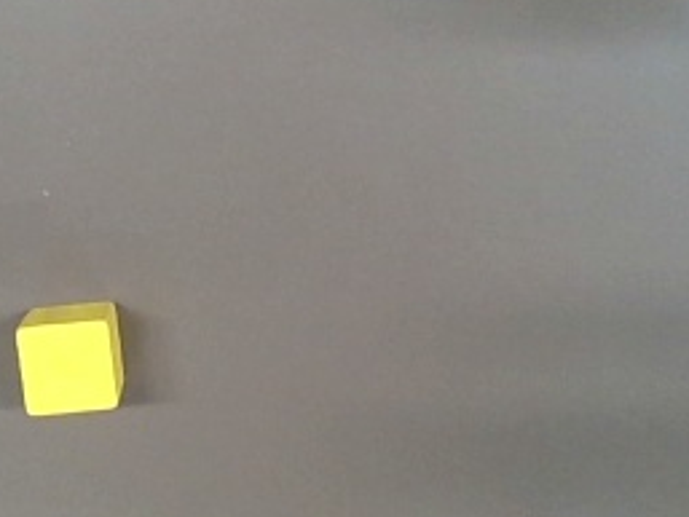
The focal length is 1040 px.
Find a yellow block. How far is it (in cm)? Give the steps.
Location: (68, 344)
Endpoints: (66, 307), (74, 411)
Size in pixels = sqrt((74 - 66)^2 + (411 - 307)^2) = 104 px
True size: about 5.6 cm
Depth = focal length * true size / size in pixels = 1040 * 5.6 / 104 = 56.0 cm
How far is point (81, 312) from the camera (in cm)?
57.1
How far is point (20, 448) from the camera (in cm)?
60.7
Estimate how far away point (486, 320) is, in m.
0.591
